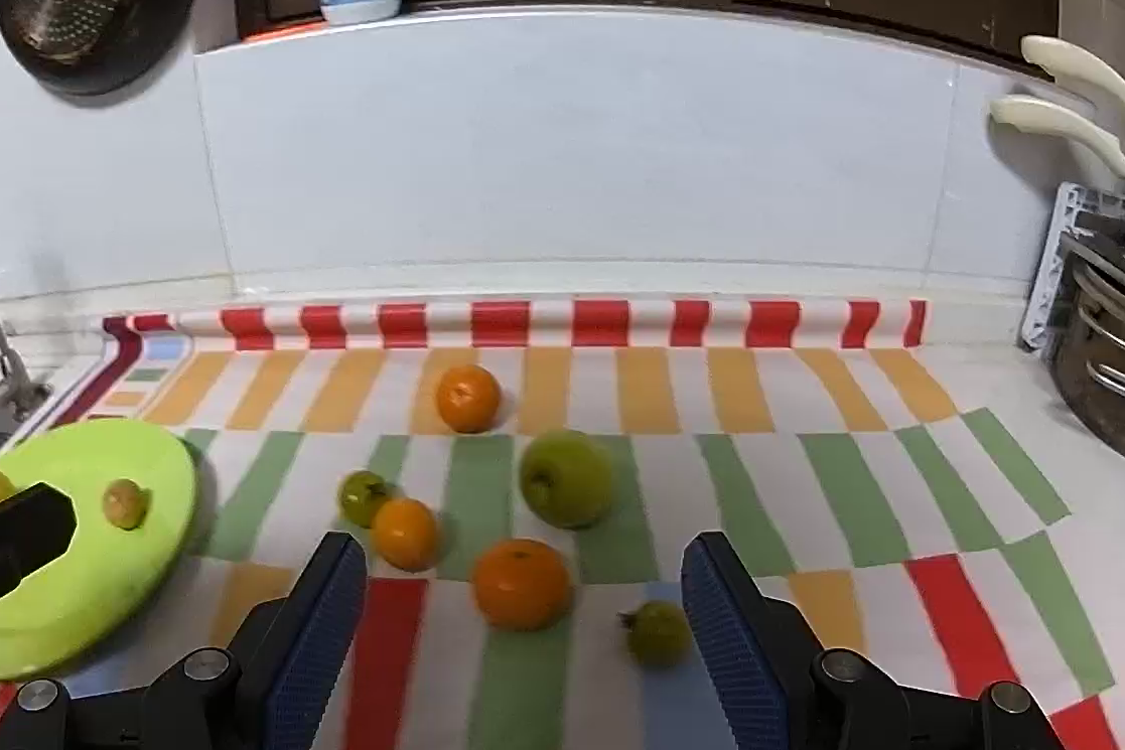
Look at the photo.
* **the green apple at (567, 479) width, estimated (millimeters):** 46
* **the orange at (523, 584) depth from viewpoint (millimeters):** 246
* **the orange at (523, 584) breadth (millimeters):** 41
